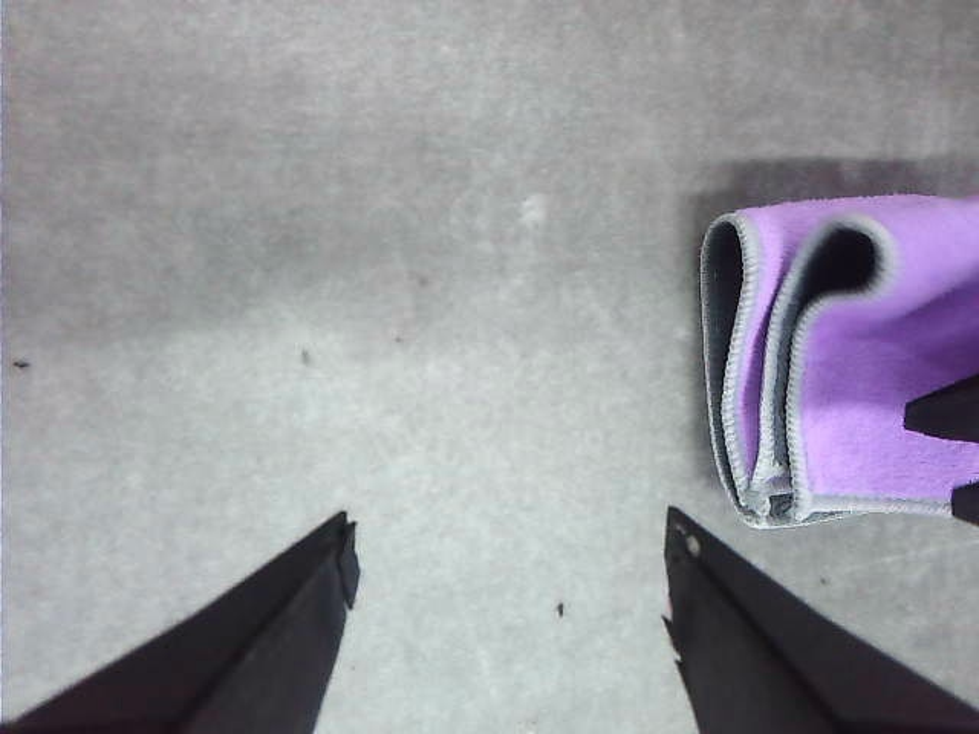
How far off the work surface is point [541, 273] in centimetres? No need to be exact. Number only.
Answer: 0
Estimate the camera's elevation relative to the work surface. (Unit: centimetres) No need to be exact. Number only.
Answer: 22
